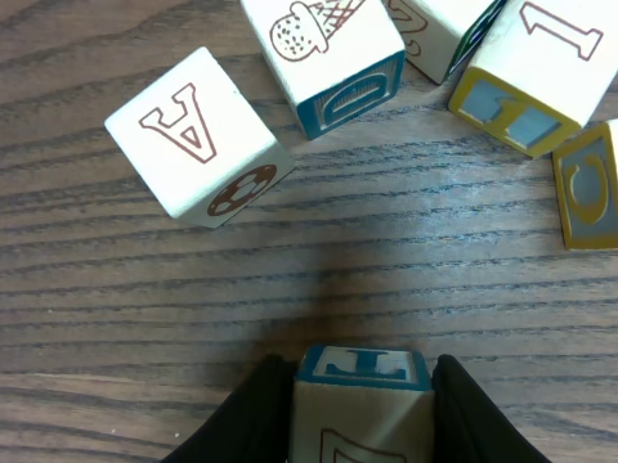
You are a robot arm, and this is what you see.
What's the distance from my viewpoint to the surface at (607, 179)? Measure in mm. It's 90 millimetres away.
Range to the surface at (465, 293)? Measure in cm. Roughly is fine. Its depth is about 12 centimetres.
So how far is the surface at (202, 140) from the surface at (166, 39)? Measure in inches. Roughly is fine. Just about 2 inches.
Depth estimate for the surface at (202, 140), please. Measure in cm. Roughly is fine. Estimated at 10 centimetres.
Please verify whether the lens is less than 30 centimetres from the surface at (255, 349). Yes
